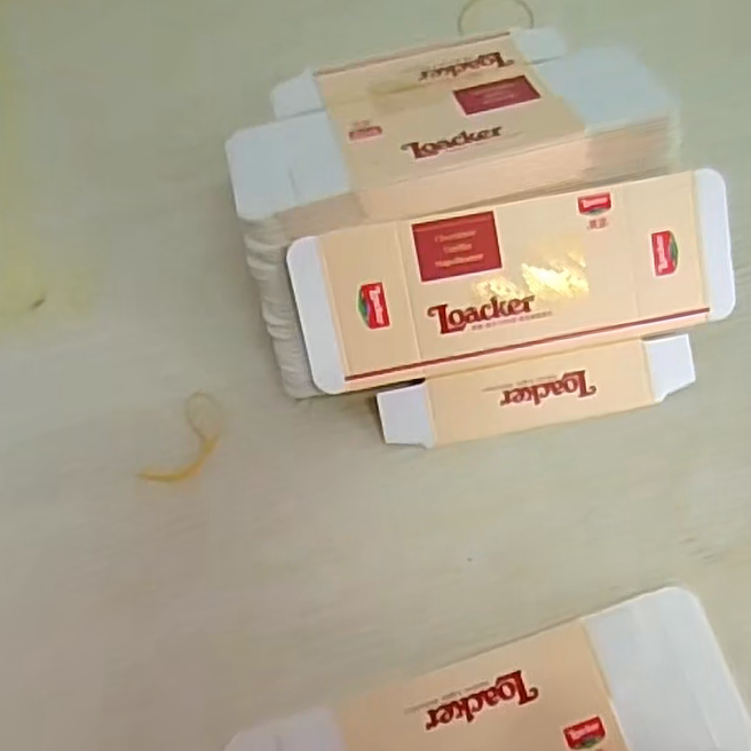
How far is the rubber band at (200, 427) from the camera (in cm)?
35.1
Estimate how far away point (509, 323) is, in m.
0.35
